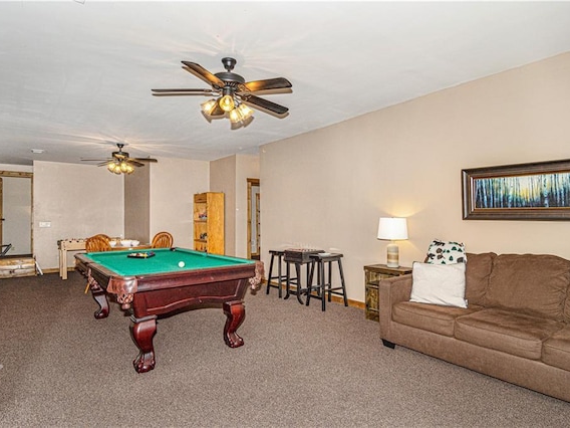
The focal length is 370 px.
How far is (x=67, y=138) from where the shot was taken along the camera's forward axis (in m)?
6.24

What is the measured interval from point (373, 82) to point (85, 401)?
3.70m

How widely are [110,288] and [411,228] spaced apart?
10.6 feet

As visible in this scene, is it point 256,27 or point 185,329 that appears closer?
point 256,27

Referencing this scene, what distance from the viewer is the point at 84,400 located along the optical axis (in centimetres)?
258

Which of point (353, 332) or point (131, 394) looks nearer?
point (131, 394)

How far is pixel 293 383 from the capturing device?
9.19ft

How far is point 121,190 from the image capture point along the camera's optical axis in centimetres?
955

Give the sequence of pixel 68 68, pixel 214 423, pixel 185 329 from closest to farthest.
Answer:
pixel 214 423 → pixel 68 68 → pixel 185 329

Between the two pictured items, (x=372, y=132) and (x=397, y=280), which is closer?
(x=397, y=280)

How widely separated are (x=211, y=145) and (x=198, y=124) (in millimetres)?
1475

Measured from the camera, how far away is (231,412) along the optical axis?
241 cm

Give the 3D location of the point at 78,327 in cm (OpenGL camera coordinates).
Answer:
(-236, -129, -432)

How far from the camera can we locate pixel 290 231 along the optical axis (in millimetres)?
6327

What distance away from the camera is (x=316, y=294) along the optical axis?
18.7ft

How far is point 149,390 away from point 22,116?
4.15 metres

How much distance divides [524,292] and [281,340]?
7.30ft

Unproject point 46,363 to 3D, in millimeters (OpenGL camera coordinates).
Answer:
(-2042, -1278, -3243)

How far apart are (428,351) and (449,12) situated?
261cm

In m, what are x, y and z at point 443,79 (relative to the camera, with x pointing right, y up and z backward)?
(1.61, 1.36, -3.77)

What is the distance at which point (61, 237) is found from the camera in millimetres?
8781

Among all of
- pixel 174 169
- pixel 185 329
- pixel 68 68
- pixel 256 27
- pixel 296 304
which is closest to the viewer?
pixel 256 27

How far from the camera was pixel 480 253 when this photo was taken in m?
3.71
